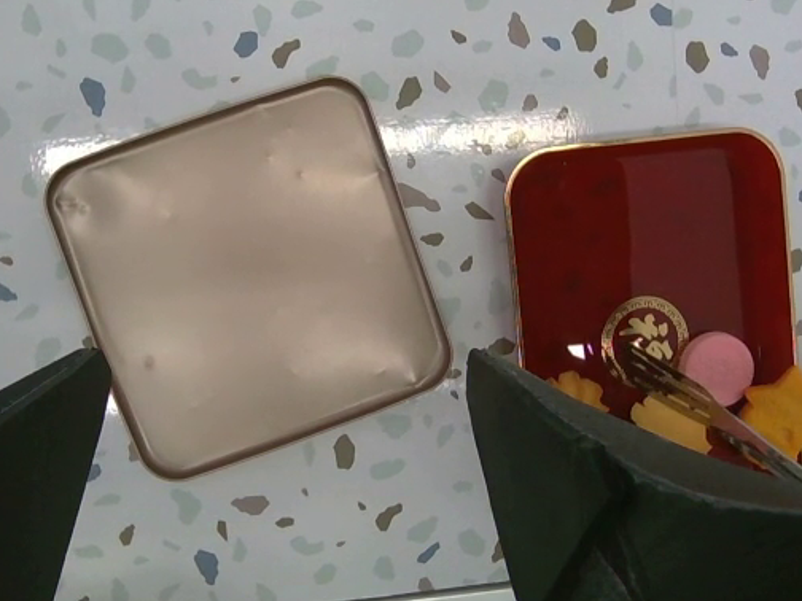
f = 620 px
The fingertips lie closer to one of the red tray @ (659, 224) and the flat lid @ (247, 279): the flat lid.
